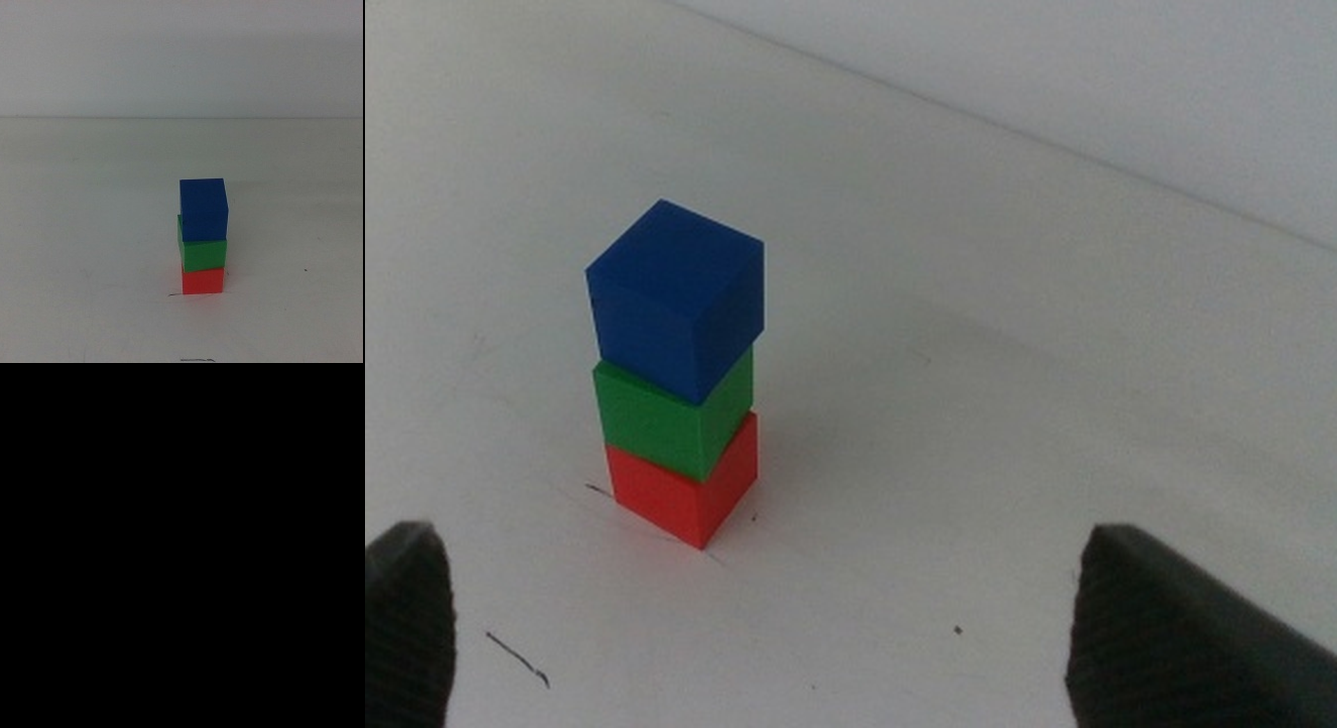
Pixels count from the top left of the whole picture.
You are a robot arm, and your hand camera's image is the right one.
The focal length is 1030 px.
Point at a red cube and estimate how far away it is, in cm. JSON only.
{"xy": [682, 484], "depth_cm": 45.1}
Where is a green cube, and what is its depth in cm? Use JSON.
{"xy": [671, 421], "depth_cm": 42.0}
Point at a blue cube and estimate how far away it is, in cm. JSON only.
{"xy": [678, 302], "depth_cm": 37.5}
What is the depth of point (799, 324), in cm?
56.9
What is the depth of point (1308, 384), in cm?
53.8
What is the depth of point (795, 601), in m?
0.46
